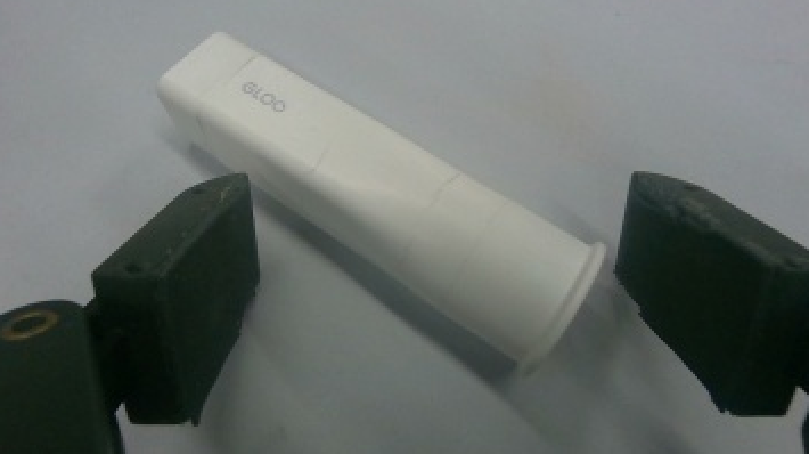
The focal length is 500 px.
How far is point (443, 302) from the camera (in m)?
0.086
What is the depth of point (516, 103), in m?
0.125
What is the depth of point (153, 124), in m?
0.116
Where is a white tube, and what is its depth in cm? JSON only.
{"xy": [479, 256], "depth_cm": 8.2}
